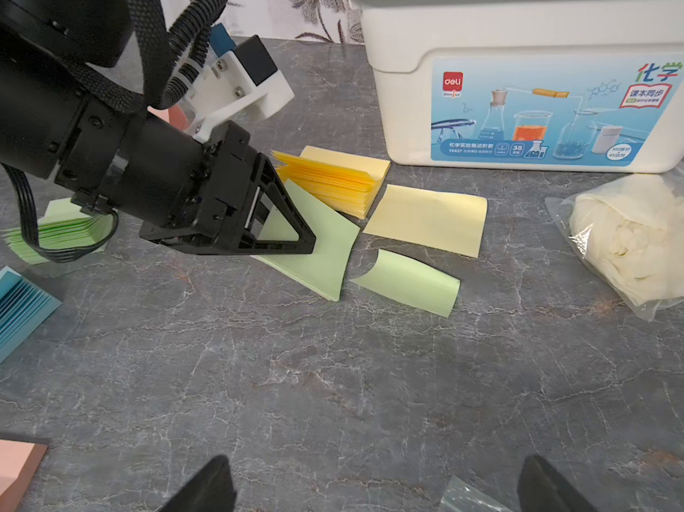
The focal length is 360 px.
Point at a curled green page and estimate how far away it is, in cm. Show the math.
Pixel: (406, 282)
Opposite edges: (373, 267), (455, 301)
Span in pixels = √((455 - 373)² + (301 - 267)²) = 89 px
Physical span ≈ 7.6 cm
Depth = focal length · physical span / span in pixels = 360 · 7.6 / 89 = 30.7 cm
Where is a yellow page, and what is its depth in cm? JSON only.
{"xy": [427, 219], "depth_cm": 33.9}
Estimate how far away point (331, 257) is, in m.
0.318
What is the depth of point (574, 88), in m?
0.275
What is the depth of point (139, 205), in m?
0.203
